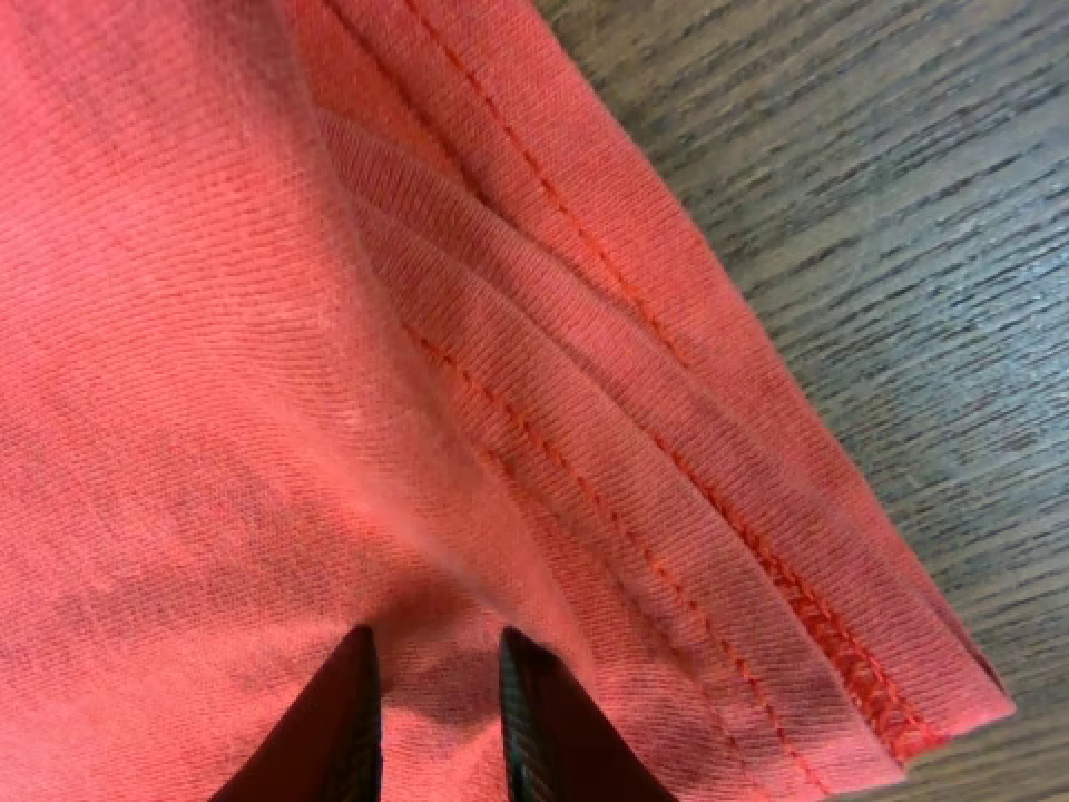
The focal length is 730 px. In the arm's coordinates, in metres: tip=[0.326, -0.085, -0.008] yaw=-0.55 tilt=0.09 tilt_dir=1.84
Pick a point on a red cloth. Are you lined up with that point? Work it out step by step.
Red cloth: pixel (263, 355)
Where the gripper would land: (455, 663)
Error right in the image ≈ -0.021 m
Error up in the image ≈ 0.042 m
Image right, in the arm's axes = (cos(yaw), sin(yaw)) = (cos(-0.55), sin(-0.55)) = (0.853, -0.523)
Image up, in the arm's axes = (-sin(yaw), cos(yaw)) = (0.523, 0.853)
Move = error right × image right + error up × image up = -0.021 × (0.853, -0.523) + 0.042 × (0.523, 0.853) = (0.004, 0.047) m
Goal = tip + move = (0.326, -0.085) + (0.004, 0.047) = (0.330, -0.038) m
Length of the move = √(0.004² + 0.047²) = 0.047 m
Lined up (within 0.02 m)? 0.047 ≥ 0.02, so no
